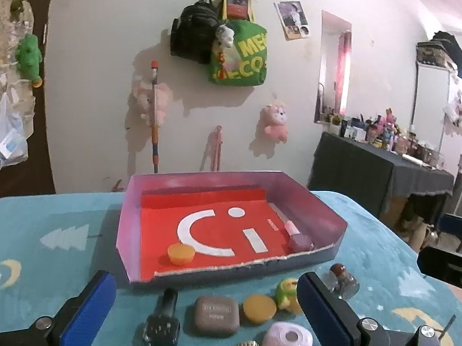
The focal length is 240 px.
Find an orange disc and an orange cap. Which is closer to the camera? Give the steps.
Orange disc: at (259, 308), depth ≈ 23.6 cm
Orange cap: at (181, 253), depth ≈ 30.6 cm
Compare the depths: 23.6 < 30.6
Closer to the camera: orange disc
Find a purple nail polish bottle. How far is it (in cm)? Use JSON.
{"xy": [299, 238], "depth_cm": 34.7}
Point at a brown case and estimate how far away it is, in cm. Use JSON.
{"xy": [217, 315], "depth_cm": 22.5}
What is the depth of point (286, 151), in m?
1.510
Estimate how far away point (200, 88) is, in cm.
122.4
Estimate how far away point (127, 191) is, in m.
0.358
